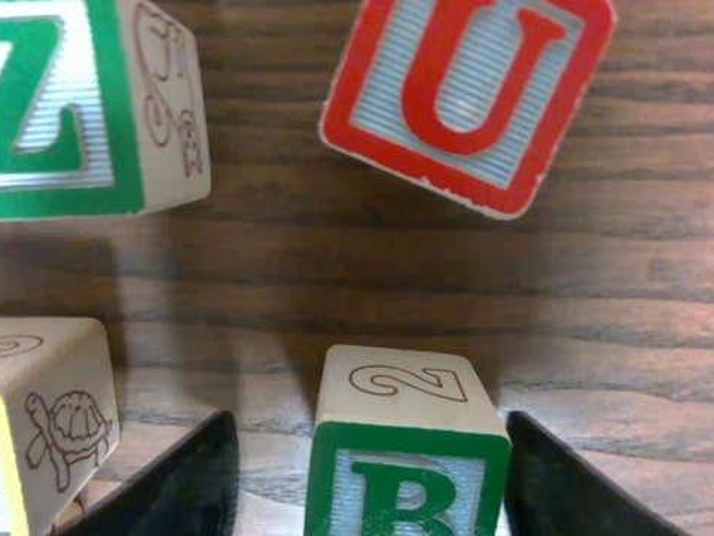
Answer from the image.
Along the camera's viewing axis, the point at <408, 311> is 0.10 m out.
The point at <635, 137> appears at a camera distance of 0.09 m.
Comparing the point at <377, 29> and the point at <464, 243>, the more distant object is the point at <464, 243>.
The distance from the camera to the point at <481, 506> comes out to 0.07 m.
The distance between the lens and the point at <446, 392> is 0.08 m.
Relative to the camera, the point at <457, 337> sits at a depth of 0.10 m.
The point at <377, 29> and the point at <481, 506> are 0.07 m apart.
